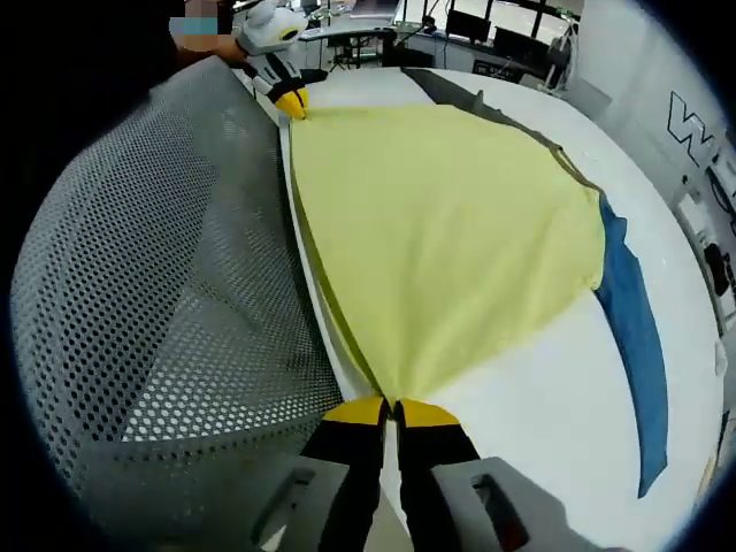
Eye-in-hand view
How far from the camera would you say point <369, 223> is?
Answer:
approximately 18.6 centimetres
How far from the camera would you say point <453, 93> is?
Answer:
approximately 35.4 centimetres
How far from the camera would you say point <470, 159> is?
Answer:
approximately 23.4 centimetres
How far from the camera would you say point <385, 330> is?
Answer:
approximately 14.9 centimetres
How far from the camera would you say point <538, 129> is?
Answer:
approximately 32.9 centimetres
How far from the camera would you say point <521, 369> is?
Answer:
approximately 14.1 centimetres
